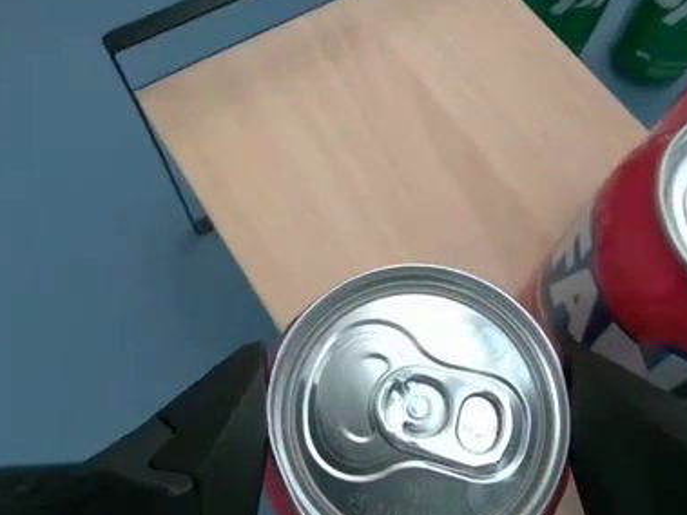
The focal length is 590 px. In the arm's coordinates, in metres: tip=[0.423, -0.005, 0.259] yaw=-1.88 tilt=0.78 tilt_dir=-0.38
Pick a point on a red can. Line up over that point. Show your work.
Red can: pixel (417, 407)
Going straight down, the gripper lands at: (421, 373)
Error right in the image ≈ -0.003 m
Error up in the image ≈ -0.008 m
Image right, in the arm's axes = (cos(yaw), sin(yaw)) = (cos(-1.88), sin(-1.88)) = (-0.304, -0.953)
Image up, in the arm's axes = (-sin(yaw), cos(yaw)) = (0.953, -0.304)
Move = error right × image right + error up × image up = -0.003 × (-0.304, -0.953) + (-0.008) × (0.953, -0.304) = (-0.007, 0.005) m
New position = tip + move = (0.423, -0.005) + (-0.007, 0.005) = (0.416, 0.000) m
Distance to move = √((-0.007)² + 0.005²) = 0.009 m
Lined up before moving (within 0.02 m)? 0.009 < 0.02, so yes
